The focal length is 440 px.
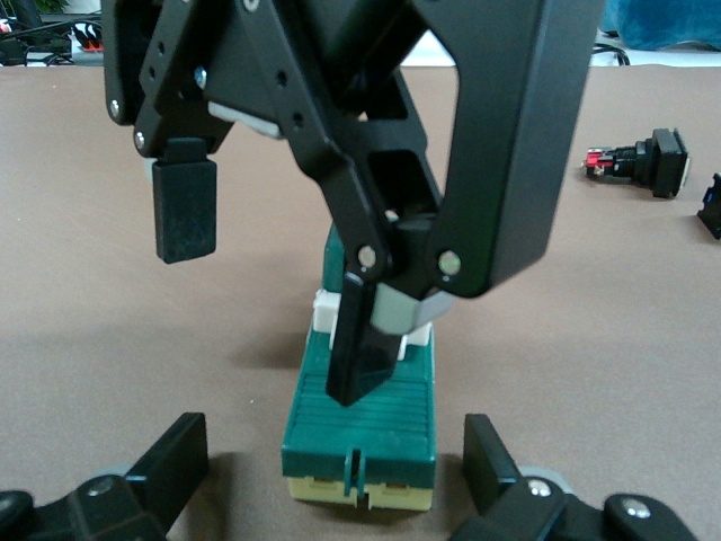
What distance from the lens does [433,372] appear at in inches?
5.54

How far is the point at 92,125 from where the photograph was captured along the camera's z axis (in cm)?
43.7

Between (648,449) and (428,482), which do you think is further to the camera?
(648,449)

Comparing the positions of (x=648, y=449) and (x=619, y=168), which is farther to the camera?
(x=619, y=168)

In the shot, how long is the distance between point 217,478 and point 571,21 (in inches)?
6.19

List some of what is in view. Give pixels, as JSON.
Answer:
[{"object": "white lever", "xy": [328, 315]}]

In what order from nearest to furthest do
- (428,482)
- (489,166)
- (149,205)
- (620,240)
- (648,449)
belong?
(489,166)
(428,482)
(648,449)
(620,240)
(149,205)

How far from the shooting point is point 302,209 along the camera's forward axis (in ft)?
0.97

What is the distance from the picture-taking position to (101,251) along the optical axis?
0.25 metres

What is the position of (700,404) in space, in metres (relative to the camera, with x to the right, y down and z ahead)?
(0.130, 0.050, 0.168)

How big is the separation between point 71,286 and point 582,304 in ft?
0.86

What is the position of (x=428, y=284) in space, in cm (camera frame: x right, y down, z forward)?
(1.5, 0.2, 10.1)

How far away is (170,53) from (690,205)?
0.33m

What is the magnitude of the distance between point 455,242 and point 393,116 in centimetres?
5.2

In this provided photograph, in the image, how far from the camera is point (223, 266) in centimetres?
24.1

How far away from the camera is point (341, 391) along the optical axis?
12.1cm

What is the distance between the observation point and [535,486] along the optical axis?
0.341 ft

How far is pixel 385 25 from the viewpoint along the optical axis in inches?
3.73
